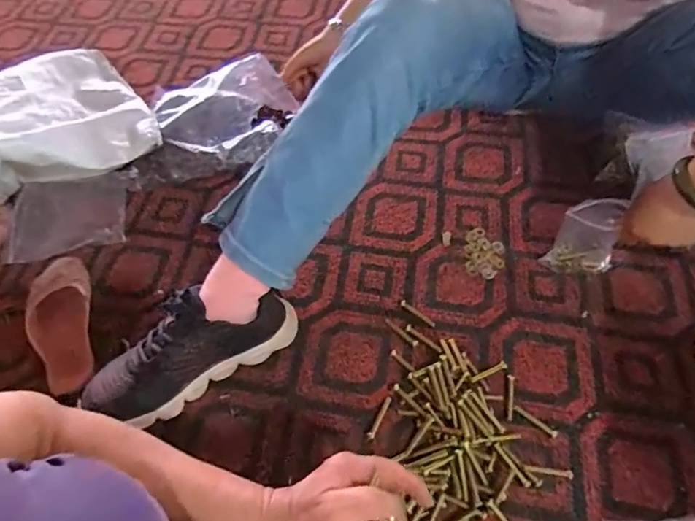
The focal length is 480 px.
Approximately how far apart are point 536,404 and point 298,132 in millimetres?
421

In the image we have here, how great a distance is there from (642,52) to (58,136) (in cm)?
81.0

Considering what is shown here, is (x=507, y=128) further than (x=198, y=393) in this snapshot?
Yes

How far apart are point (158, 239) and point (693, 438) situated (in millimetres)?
743

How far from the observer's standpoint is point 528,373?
1.916 ft

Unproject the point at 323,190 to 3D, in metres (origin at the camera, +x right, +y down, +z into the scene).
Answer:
(-0.028, -0.081, 0.556)

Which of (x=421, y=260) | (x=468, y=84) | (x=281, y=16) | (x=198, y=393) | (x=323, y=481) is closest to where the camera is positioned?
(x=323, y=481)

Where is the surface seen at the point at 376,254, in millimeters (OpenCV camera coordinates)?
(42, -9, 698)

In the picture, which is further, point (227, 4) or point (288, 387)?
point (227, 4)

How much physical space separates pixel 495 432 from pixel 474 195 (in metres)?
0.35

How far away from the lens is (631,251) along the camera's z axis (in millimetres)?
674

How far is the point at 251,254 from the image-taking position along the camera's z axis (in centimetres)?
54.9

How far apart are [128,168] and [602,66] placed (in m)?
0.73

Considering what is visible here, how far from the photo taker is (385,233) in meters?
0.72

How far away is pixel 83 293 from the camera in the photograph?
0.66 metres

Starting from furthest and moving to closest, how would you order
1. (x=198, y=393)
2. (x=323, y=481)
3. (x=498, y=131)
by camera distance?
(x=498, y=131) → (x=198, y=393) → (x=323, y=481)

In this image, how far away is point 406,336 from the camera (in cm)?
62.2

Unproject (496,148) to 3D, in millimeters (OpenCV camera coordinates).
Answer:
(247, -186, 791)

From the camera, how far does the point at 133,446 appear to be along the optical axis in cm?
36.7

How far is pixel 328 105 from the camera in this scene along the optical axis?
1.744 feet

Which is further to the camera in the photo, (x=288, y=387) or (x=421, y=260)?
(x=421, y=260)

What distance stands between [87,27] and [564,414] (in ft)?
3.88

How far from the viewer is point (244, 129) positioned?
0.77m
